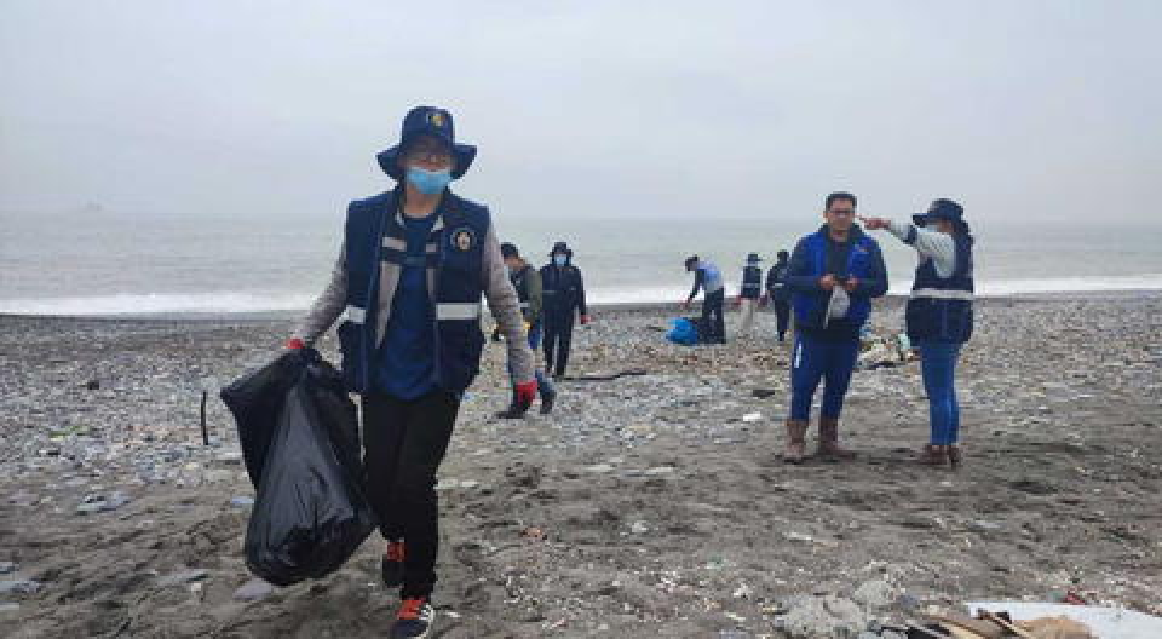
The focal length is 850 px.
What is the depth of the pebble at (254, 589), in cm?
414.1
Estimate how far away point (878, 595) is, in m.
3.79
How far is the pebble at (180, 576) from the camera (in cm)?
433.6
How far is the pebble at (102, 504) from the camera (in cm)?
604.3
